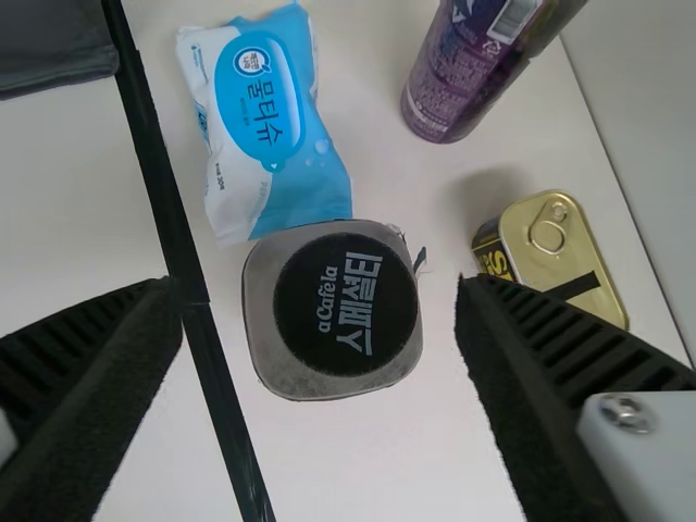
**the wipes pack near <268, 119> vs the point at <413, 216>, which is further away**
Probably the point at <413, 216>.

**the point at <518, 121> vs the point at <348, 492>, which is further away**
Probably the point at <518, 121>.

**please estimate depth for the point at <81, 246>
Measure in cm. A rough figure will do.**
Close to 27 centimetres.

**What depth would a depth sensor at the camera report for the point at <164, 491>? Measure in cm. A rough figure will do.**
It's about 25 centimetres away.

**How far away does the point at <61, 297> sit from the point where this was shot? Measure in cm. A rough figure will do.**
Around 26 centimetres.

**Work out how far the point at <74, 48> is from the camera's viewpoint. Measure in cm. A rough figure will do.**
The depth is 26 centimetres.

